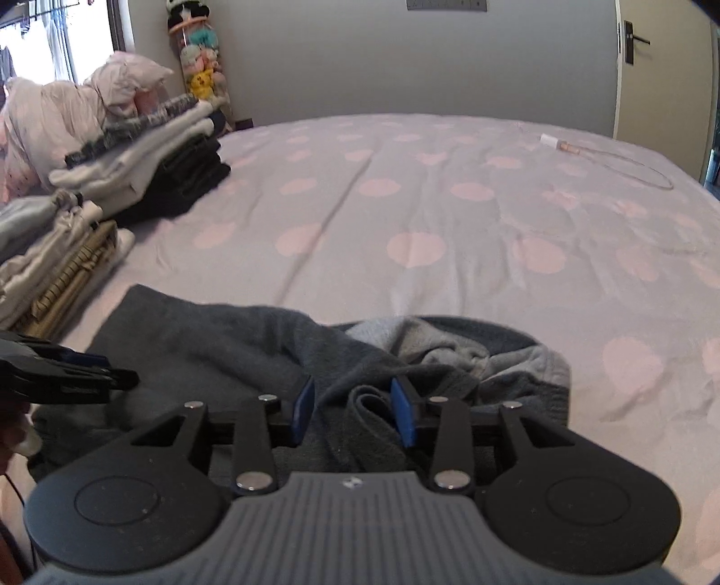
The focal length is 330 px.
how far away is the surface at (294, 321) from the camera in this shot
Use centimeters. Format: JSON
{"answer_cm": 24.5}
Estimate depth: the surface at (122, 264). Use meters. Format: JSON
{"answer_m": 0.459}
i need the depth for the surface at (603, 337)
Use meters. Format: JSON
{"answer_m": 0.248}
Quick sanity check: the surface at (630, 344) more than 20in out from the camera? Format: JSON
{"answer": false}
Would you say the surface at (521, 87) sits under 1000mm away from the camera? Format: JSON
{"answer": false}
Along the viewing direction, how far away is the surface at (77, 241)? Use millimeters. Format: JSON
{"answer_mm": 385}
